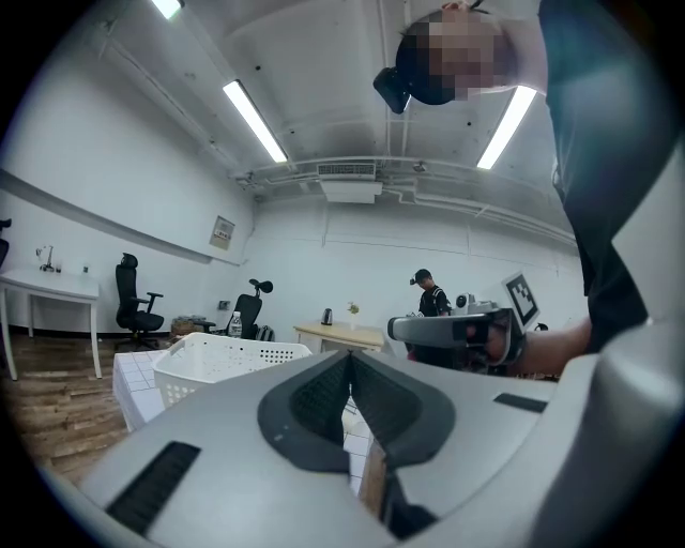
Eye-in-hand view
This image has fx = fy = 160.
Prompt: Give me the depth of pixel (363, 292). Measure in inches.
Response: ~104.3 in

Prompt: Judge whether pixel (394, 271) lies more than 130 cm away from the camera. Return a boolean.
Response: true

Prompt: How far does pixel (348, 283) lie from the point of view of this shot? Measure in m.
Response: ~2.720 m

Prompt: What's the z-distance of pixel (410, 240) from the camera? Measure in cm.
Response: ~268.6 cm

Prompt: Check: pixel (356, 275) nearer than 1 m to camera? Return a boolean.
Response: false

